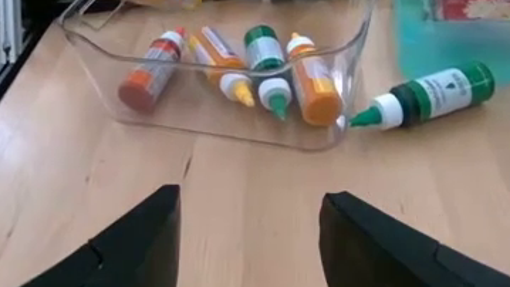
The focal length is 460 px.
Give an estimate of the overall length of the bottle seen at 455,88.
Approximately 11.8 cm.
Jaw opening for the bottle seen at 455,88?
About 3.3 cm, judging by the image.
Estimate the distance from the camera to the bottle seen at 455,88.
Looks like 36.7 cm.
